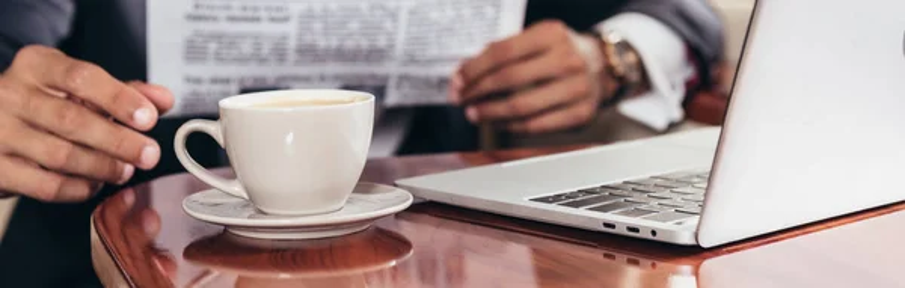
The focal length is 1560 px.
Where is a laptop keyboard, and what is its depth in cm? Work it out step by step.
Position in the image: (641, 198)
Edges: (531, 199), (703, 195)
Size in the image = √((703 − 531)² + (199 − 195)²) = 172 px
True size ≈ 10.8 cm
Depth = focal length × true size ÷ size in the image = 1560 × 10.8 ÷ 172 = 98.0 cm
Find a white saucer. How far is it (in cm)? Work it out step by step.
Position in the image: (297, 225)
Edges: (192, 216), (409, 204)
Size in the image = √((409 − 192)² + (216 − 204)²) = 217 px
True size ≈ 13.2 cm
Depth = focal length × true size ÷ size in the image = 1560 × 13.2 ÷ 217 = 94.9 cm
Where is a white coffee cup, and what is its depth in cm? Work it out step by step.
Position in the image: (288, 148)
Edges: (177, 154), (370, 142)
Size in the image = √((370 − 177)² + (154 − 142)²) = 193 px
True size ≈ 11.5 cm
Depth = focal length × true size ÷ size in the image = 1560 × 11.5 ÷ 193 = 93.0 cm
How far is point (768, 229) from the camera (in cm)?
90.6
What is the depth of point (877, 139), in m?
0.914
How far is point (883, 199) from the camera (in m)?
0.980
